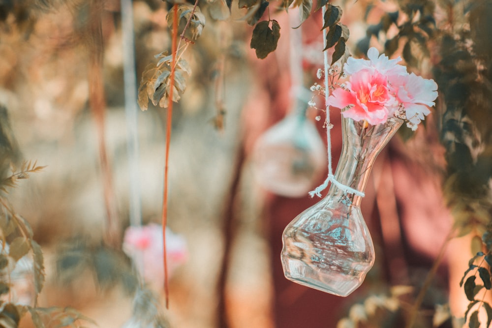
### How long is the clear glass vase at x=337, y=218 from one end to the other?
1) 10.6 centimetres
2) 15.5 centimetres
2

### camera to the clear glass vase at x=337, y=218 distance pls
1) 139.4 centimetres
2) 67.7 centimetres
2

